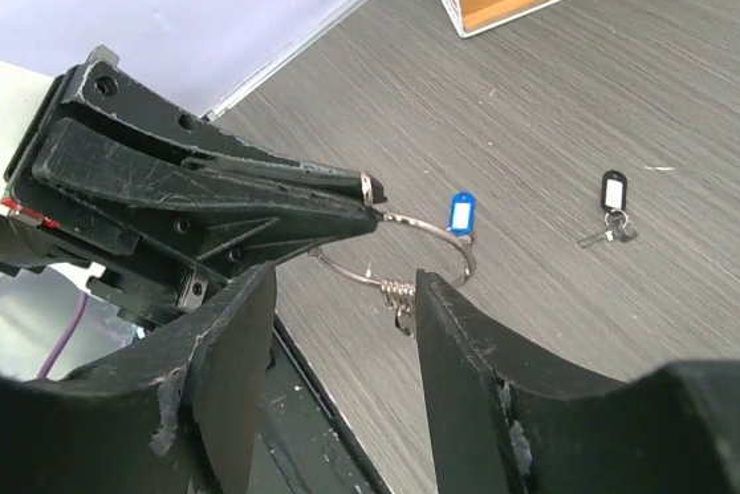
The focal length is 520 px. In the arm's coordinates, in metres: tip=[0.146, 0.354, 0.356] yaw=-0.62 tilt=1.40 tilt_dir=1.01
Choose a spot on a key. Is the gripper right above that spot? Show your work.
Key: pixel (608, 234)
Where the gripper would land: (480, 432)
Error right in the picture ≈ 0.132 m
Error up in the picture ≈ 0.161 m
Picture right, in the arm's axes = (cos(yaw), sin(yaw)) = (cos(-0.62), sin(-0.62)) = (0.814, -0.581)
Picture up, in the arm's axes = (-sin(yaw), cos(yaw)) = (0.581, 0.814)
Move = error right × picture right + error up × picture up = 0.132 × (0.814, -0.581) + 0.161 × (0.581, 0.814) = (0.201, 0.054) m
Goal = tip + move = (0.146, 0.354) + (0.201, 0.054) = (0.347, 0.408) m
Distance to move = √(0.201² + 0.054²) = 0.208 m
Lined up (within 0.02 m)? 0.208 ≥ 0.02, so no
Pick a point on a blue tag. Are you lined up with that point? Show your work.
Blue tag: pixel (463, 206)
Where the gripper would land: (480, 432)
Error right in the picture ≈ 0.008 m, ignoring height (the point only appears left of the landing spot because of the viewpoint)
Error up in the picture ≈ 0.209 m
Picture right, in the arm's axes = (cos(yaw), sin(yaw)) = (cos(-0.62), sin(-0.62)) = (0.814, -0.581)
Picture up, in the arm's axes = (-sin(yaw), cos(yaw)) = (0.581, 0.814)
Move = error right × picture right + error up × picture up = 0.008 × (0.814, -0.581) + 0.209 × (0.581, 0.814) = (0.128, 0.165) m
Goal = tip + move = (0.146, 0.354) + (0.128, 0.165) = (0.274, 0.519) m
Distance to move = √(0.128² + 0.165²) = 0.209 m
Lined up (within 0.02 m)? 0.209 ≥ 0.02, so no
